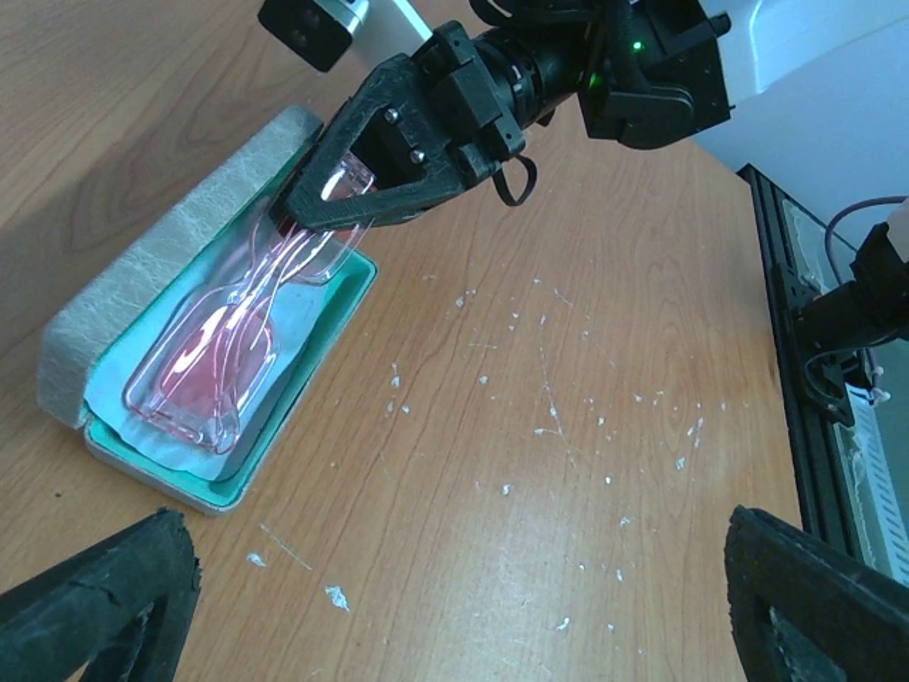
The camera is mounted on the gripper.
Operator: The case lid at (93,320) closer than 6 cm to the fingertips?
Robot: No.
